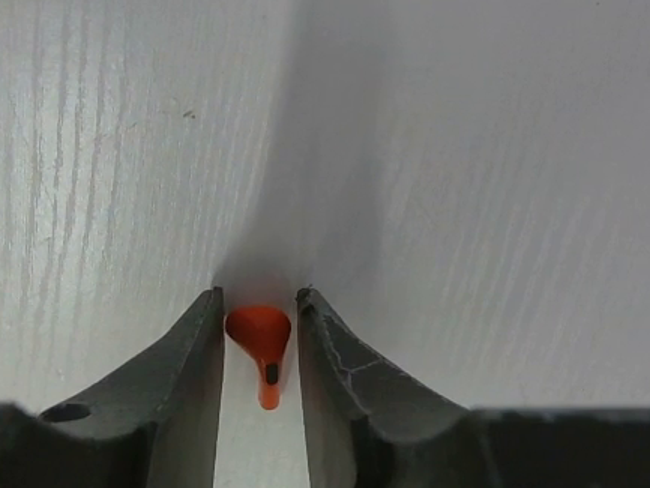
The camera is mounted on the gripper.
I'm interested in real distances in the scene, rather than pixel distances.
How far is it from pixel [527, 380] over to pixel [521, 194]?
approximately 5.4 cm

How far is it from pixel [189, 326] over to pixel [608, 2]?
approximately 11.1 cm

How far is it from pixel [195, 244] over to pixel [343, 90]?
approximately 5.1 cm

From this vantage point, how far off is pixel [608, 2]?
approximately 12.9 cm

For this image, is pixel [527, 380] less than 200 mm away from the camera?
yes

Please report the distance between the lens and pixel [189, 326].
approximately 11.3 cm

